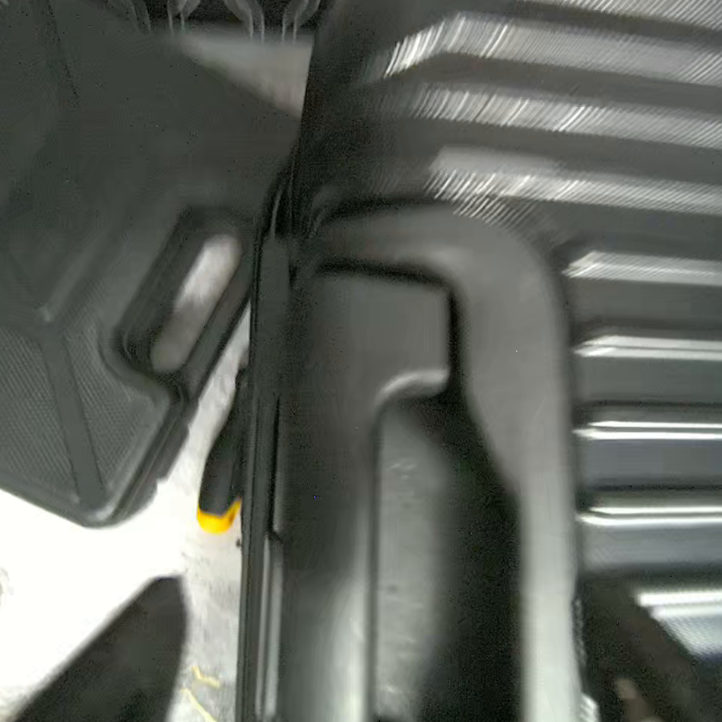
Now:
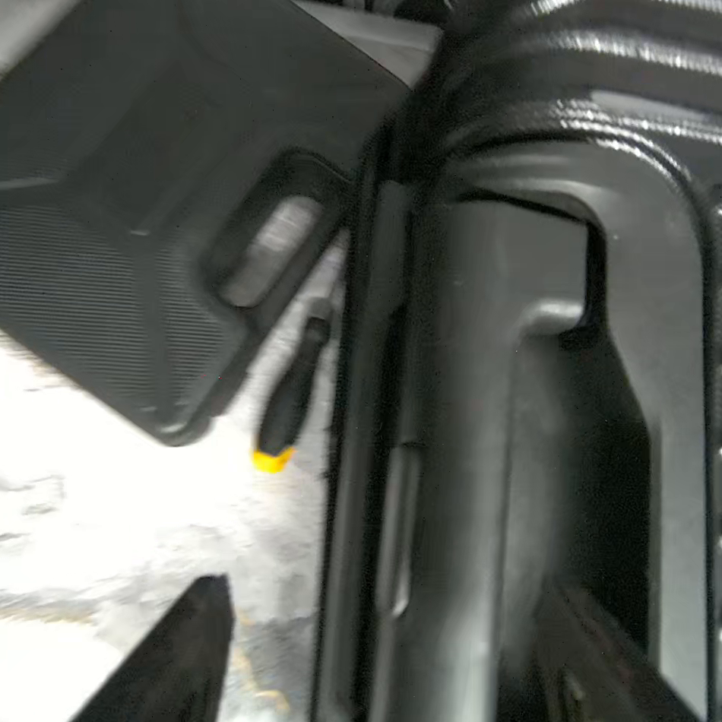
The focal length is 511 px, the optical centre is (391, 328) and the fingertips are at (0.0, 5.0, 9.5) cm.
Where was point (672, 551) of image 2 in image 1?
[538, 620]
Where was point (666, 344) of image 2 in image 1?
[525, 409]
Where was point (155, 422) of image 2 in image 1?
[82, 511]
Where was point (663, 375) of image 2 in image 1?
[524, 440]
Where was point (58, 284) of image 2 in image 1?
out of view
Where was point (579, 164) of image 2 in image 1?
[433, 228]
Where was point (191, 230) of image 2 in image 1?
[99, 305]
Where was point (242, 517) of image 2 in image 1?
[196, 578]
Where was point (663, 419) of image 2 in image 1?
[526, 486]
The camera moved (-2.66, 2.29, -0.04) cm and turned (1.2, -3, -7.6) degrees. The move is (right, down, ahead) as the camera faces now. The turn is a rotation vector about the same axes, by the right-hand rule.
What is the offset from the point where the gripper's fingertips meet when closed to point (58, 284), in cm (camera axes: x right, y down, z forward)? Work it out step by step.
Match in image 1: out of view, so can't triangulate
Estimated depth ~ 24.0 cm
Right of the camera ~ -15.7 cm
Down from the camera ~ -1.9 cm
From the fingertips = (right, down, depth) - fingertips = (-15.7, -1.9, 24.0) - (0.0, 5.0, 9.5) = (-15.7, -6.9, 14.5) cm
Between the fingers? no
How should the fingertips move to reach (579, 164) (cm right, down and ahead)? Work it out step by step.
Match in image 1: (433, 228)
Lens distortion: small
Corrected for the turn = (433, 228) rotated by (-1.2, 3, 7.6) degrees = (472, 247)
Disparity in x = 472 - 579 = -107 px
Pixels from centre = 472 - 391 = 81 px
Depth = (focal length * move right - pixels from centre * move ahead) / disparity = (511 * (-2.66) - 81 * (-0.04)) / (-107) = (-1359.26 - (-3.24)) / (-107) = -1356.02 / (-107) = 12.7 cm
Right of the camera ~ 4.7 cm
Down from the camera ~ -3.8 cm
From the fingertips = (right, down, depth) - fingertips = (4.7, -3.8, 12.7) - (0.0, 5.0, 9.5) = (4.7, -8.8, 3.2) cm
Between the fingers? no
